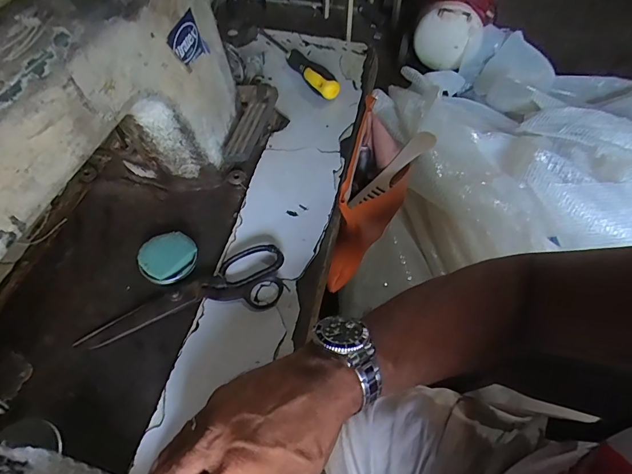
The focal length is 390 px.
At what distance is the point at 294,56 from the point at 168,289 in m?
0.37

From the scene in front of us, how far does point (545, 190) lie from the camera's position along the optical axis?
40.49 inches

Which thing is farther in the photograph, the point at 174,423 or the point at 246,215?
the point at 246,215

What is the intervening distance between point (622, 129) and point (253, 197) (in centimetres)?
116.5

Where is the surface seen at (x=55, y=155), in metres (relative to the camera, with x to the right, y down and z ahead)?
(-0.155, -0.049, 0.232)

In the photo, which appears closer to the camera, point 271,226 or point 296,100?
point 271,226

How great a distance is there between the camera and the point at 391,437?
47.3cm

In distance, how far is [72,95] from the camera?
0.24 metres

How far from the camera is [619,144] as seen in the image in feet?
3.51

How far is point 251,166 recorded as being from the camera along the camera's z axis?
0.46 m

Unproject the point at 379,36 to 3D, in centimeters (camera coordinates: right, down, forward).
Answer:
(36.6, -115.3, 224.3)

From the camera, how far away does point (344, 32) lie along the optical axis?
2.05 m

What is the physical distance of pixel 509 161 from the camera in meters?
1.12

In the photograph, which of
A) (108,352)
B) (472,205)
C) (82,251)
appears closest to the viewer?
(108,352)

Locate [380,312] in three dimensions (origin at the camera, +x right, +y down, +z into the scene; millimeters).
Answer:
(53, 62, 321)

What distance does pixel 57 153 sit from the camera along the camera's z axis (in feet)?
0.77

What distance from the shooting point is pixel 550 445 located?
397 millimetres

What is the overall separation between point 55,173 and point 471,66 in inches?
64.22

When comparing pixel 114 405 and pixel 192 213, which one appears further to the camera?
pixel 192 213

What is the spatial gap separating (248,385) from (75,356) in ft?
0.58

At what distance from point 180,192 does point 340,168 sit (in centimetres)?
18.4

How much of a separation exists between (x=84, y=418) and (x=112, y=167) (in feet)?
0.91

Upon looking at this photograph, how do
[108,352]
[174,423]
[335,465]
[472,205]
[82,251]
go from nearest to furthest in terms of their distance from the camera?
1. [174,423]
2. [108,352]
3. [82,251]
4. [335,465]
5. [472,205]
